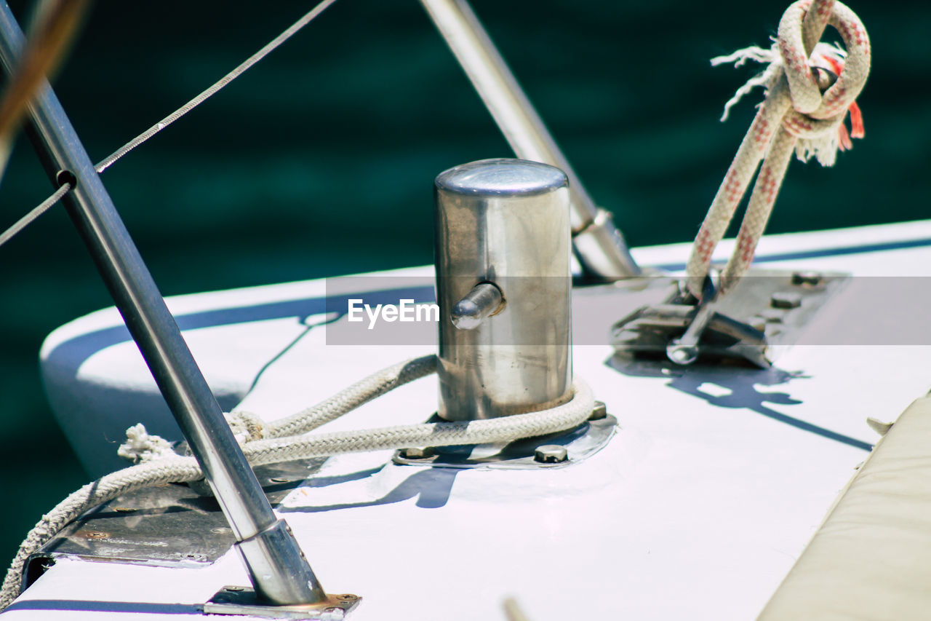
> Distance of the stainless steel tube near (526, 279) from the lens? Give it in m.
~0.882 metres
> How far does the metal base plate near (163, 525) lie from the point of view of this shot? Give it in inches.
~33.2 inches
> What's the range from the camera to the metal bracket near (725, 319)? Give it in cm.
~104.9 centimetres
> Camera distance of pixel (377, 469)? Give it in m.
~0.923 metres
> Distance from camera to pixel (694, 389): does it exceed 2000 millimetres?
no
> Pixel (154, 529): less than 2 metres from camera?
yes
